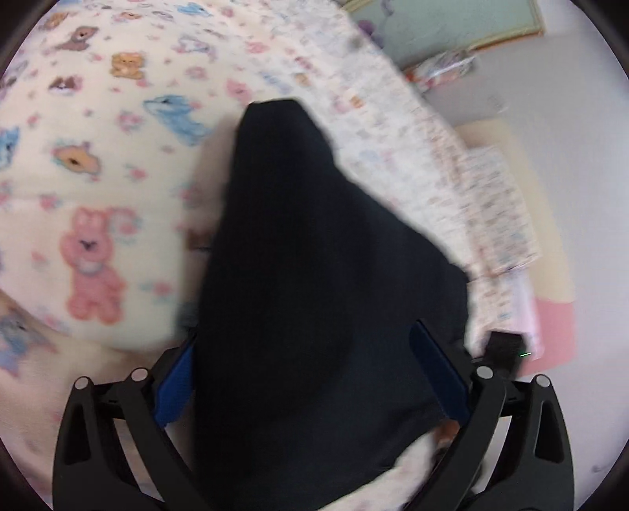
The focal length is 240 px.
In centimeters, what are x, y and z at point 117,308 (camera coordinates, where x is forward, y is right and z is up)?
(7.3, -8.1, -2.1)

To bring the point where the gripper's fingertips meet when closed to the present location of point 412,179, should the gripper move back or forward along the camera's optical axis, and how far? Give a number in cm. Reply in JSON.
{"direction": "forward", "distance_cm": 32.1}

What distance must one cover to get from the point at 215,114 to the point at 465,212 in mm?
1017

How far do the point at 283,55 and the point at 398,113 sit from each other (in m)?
0.50

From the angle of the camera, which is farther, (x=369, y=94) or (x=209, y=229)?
(x=369, y=94)

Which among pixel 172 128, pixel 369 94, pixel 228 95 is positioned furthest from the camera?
pixel 369 94

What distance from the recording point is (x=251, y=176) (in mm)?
120

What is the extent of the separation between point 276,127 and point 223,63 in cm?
11.0

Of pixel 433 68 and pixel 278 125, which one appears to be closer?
pixel 278 125

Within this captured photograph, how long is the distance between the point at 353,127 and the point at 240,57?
0.607ft

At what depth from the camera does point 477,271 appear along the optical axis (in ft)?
2.37

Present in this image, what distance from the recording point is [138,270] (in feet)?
0.27

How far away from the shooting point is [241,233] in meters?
0.11

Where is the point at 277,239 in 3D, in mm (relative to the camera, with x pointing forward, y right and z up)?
(110, -17, 8)

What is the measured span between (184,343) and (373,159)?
0.32 metres

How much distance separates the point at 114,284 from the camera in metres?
0.07

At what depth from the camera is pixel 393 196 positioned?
1.085 feet

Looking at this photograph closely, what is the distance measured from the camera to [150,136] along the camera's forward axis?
0.343ft

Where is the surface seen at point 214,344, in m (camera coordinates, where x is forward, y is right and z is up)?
(0.091, -0.042, -0.037)

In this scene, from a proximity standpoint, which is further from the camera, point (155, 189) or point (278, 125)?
point (278, 125)

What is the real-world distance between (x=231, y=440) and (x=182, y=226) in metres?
0.10

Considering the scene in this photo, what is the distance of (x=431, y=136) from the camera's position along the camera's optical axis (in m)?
0.87

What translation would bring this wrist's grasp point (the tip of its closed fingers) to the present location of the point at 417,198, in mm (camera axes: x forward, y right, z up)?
(307, 204, 151)

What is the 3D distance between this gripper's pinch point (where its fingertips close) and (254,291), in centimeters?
4.4

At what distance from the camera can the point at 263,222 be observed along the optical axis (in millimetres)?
112

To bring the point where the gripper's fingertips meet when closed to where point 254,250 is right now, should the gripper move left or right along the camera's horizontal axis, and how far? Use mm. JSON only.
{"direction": "left", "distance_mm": 27}

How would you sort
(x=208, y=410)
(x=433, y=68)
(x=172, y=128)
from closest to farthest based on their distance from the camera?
(x=208, y=410), (x=172, y=128), (x=433, y=68)
